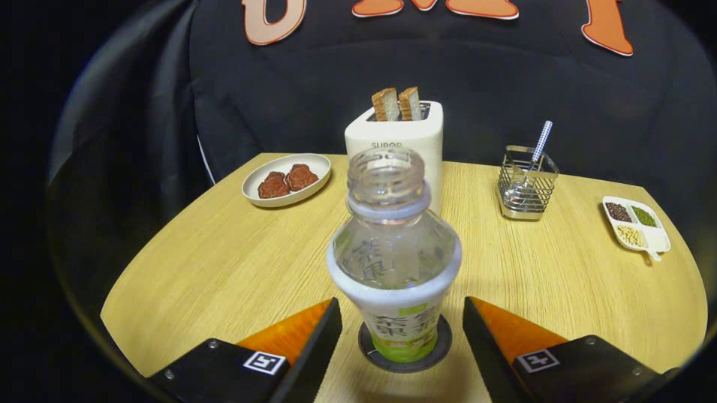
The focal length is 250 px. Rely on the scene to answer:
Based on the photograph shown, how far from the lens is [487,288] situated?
223 millimetres

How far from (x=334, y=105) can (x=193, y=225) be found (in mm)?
463

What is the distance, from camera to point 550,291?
0.191m

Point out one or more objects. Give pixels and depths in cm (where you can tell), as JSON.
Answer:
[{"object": "bottle", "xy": [394, 254], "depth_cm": 9.5}, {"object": "wire holder", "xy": [527, 184]}, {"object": "wooden table", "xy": [216, 269], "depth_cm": 32.7}, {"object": "divided dish", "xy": [635, 223]}, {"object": "dark round coaster", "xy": [405, 365], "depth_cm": 16.5}, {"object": "white toaster", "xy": [396, 137], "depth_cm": 26.0}]

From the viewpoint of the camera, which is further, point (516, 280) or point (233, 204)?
point (233, 204)

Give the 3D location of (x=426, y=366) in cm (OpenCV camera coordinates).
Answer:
(5.0, 16.4, 16.0)

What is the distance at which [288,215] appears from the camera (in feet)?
1.411

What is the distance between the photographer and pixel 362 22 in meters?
0.404

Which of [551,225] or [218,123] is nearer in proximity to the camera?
[551,225]

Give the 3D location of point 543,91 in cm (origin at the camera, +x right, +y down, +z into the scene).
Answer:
(35.2, -25.8, 33.7)

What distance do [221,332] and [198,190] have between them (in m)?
0.875

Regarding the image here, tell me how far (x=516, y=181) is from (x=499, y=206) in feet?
0.198

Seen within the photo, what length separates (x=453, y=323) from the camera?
7.94 inches

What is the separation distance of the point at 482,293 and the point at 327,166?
406 millimetres

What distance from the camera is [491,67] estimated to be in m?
0.361

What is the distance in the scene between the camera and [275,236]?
14.91 inches

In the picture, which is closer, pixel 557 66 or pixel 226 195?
pixel 557 66

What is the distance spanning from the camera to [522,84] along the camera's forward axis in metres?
0.351
